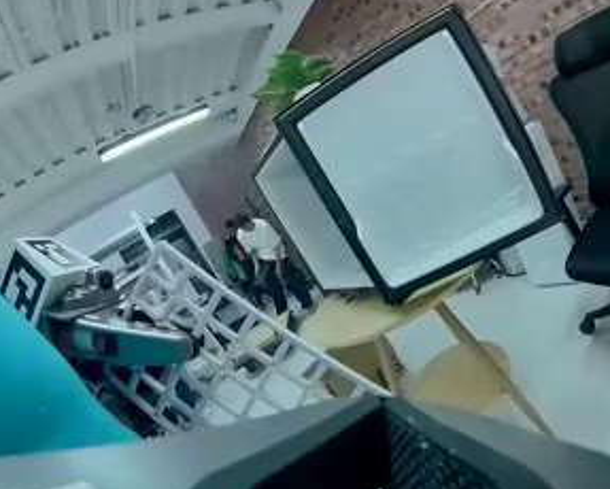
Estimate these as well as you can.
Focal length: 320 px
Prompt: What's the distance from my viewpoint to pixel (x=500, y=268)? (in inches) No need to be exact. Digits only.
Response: 67

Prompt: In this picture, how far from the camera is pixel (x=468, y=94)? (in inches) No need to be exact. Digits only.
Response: 18

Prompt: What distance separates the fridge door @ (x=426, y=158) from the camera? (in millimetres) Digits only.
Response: 526

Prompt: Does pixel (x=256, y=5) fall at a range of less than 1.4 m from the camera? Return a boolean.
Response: False

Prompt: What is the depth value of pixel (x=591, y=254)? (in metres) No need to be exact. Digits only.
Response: 0.69

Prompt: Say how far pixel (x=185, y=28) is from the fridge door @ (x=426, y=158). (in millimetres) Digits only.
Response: 2800

